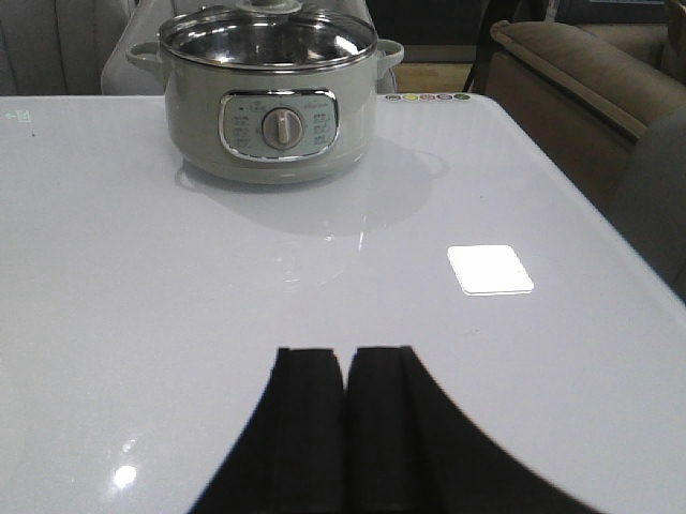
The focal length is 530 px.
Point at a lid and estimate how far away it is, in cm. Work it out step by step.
Location: (210, 45)
Edge pixels: (160, 41), (375, 36)
Apparent size = sqrt((375 - 160)**2 + (41 - 36)**2) = 215 px
Physical size ~ 23.1 cm
Depth = focal length * physical size / apparent size = 530 * 23.1 / 215 = 56.9 cm
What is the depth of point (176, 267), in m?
0.479
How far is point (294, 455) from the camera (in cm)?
8.2
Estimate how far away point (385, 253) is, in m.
0.511
